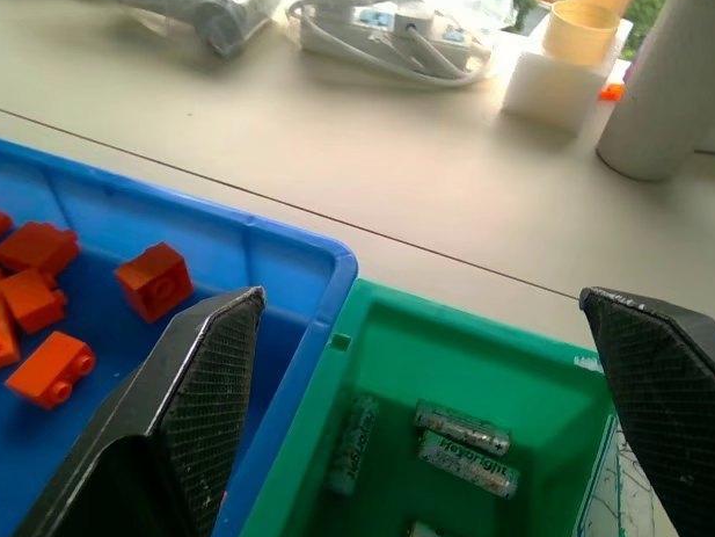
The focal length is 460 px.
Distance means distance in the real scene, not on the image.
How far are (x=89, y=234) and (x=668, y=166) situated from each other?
1.367 feet

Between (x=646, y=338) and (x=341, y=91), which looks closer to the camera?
(x=646, y=338)

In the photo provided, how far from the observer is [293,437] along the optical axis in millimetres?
152

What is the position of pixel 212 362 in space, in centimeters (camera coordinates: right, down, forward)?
(-2.3, 1.5, 7.1)

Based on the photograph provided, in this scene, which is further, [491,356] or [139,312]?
[139,312]

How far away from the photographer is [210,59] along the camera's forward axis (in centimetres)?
42.9

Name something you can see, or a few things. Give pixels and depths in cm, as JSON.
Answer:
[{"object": "batteries", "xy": [459, 428], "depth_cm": 20.8}]

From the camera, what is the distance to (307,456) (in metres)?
0.148

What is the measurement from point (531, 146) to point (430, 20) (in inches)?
6.11

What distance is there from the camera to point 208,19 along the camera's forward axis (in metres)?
0.435

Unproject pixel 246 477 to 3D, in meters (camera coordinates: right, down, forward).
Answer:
(-0.035, 0.065, 0.142)

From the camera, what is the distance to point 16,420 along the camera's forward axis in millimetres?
207

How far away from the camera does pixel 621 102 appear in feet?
1.165

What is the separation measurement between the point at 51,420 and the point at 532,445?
0.222 meters

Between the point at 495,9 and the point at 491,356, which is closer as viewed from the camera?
the point at 491,356

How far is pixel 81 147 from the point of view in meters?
0.336

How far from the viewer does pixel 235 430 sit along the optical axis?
0.262 ft

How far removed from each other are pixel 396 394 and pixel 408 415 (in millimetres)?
11
